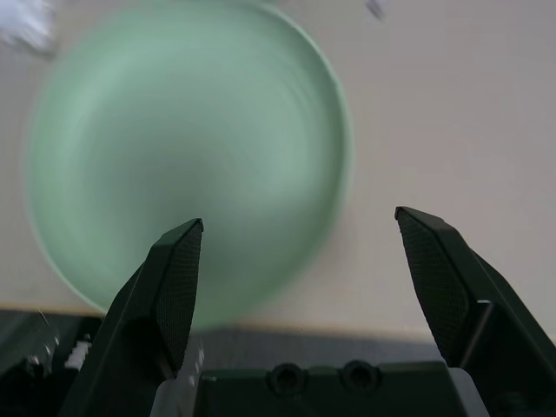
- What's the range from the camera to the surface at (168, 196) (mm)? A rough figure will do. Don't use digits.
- two hundred thirteen millimetres
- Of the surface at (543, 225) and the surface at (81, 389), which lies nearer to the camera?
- the surface at (81, 389)
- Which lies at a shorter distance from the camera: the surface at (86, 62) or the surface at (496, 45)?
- the surface at (496, 45)
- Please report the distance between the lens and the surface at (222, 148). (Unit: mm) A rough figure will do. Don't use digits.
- two hundred nine millimetres
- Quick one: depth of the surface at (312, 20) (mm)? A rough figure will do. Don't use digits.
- two hundred seven millimetres
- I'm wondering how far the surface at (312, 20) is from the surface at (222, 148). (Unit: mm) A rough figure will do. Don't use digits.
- ninety-five millimetres
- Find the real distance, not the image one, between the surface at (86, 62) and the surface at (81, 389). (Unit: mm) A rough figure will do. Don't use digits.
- two hundred thirty-eight millimetres
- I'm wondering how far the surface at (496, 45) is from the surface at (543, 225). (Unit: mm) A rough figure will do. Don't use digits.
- one hundred one millimetres
